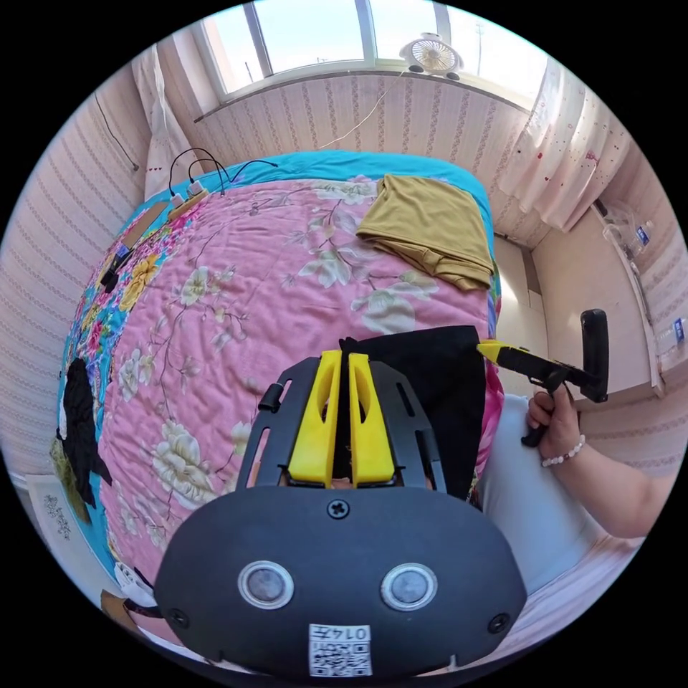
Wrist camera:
From where this photo was taken, how far away is the spot at pixel (225, 332)?
=> 0.328m
Distance from camera to the folded mustard-yellow garment: does it exceed 0.63m?
=> no
Find a bed and give the pixel.
=> (215, 300)
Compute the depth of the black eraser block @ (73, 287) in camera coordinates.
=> This photo doesn't show any black eraser block.
